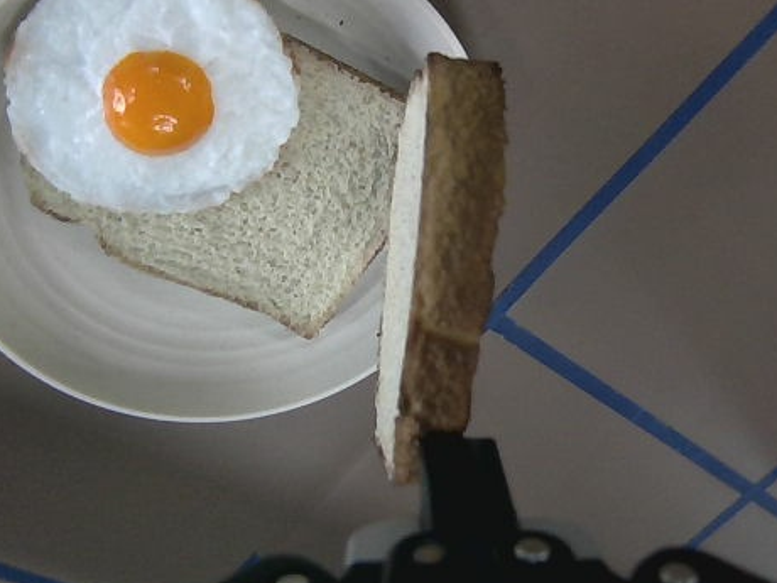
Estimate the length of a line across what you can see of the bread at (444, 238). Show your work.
True size: about 7.4 cm
Opposite edges: (428, 430), (459, 60)
Size in the image = sqrt((459 - 428)^2 + (430 - 60)^2) = 371 px
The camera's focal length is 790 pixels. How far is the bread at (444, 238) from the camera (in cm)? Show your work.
Distance from the camera = focal length * true size / size in the image = 790 * 7.4 / 371 = 15.8 cm
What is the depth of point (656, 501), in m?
0.463
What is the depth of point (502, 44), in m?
0.305
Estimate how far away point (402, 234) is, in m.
0.170
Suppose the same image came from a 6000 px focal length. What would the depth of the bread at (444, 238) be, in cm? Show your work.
Distance from the camera = focal length * true size / size in the image = 6000 * 7.4 / 371 = 119.7 cm
